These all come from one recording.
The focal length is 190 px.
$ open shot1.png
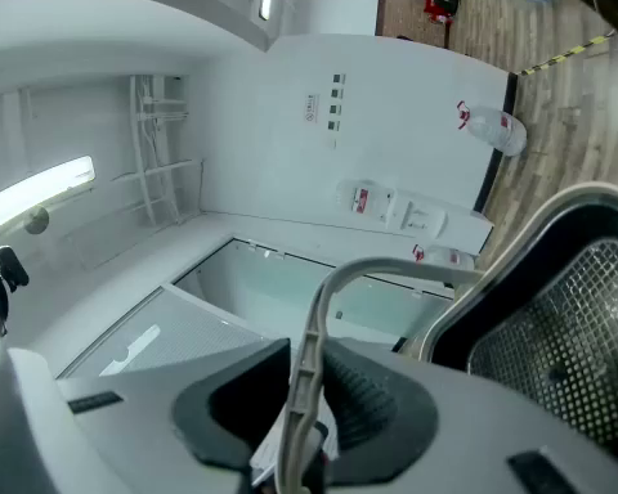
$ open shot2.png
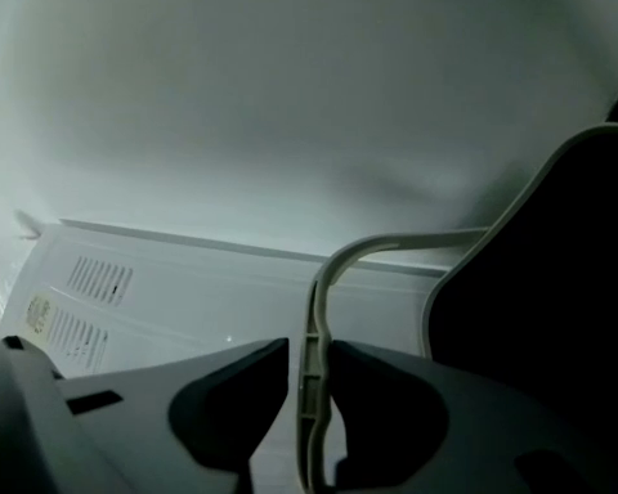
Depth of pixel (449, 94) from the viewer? Depth: 0.10 meters.
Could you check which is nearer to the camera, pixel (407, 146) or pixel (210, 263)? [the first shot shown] Pixel (407, 146) is nearer the lens.
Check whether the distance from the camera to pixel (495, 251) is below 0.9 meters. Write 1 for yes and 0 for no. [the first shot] 0
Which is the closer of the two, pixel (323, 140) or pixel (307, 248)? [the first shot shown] Pixel (323, 140) is the nearer one.
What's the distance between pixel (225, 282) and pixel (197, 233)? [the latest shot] About 0.07 meters.
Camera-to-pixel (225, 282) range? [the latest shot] Looks like 0.21 meters.
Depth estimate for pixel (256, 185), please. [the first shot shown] It's roughly 1.91 meters from the lens.
